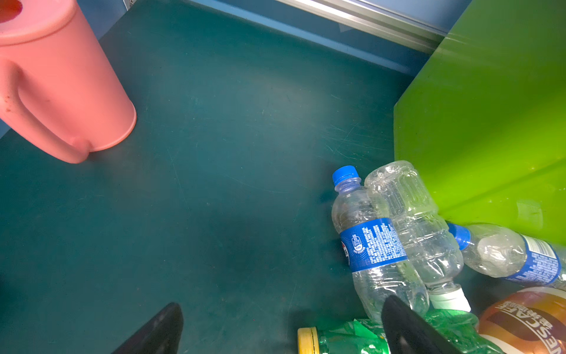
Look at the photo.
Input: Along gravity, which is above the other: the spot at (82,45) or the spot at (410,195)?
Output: The spot at (82,45).
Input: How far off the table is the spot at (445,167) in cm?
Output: 7.5 cm.
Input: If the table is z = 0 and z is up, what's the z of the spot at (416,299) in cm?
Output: 5.0 cm.
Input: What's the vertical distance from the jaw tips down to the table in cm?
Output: 12.2 cm.
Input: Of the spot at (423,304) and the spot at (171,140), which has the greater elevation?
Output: The spot at (423,304).
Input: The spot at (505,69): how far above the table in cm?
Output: 14.5 cm.
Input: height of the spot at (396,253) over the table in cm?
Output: 5.1 cm.
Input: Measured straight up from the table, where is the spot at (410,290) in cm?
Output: 5.1 cm.
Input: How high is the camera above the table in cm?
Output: 22.7 cm.
